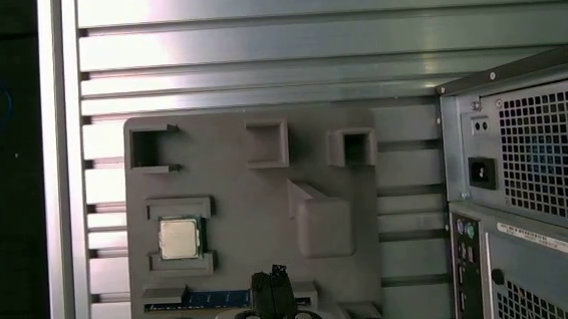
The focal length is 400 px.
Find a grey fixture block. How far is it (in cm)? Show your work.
Pixel: (323, 218)
Opposite edges: (296, 220), (352, 215)
Span in pixels = sqrt((352 - 296)^2 + (220 - 215)^2) = 56 px
True span ≈ 2.9 cm
Distance from the camera = focal length * true span / span in pixels = 400 * 2.9 / 56 = 20.7 cm
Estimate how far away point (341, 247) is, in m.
0.206
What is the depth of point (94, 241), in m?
0.355
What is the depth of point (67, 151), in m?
0.362
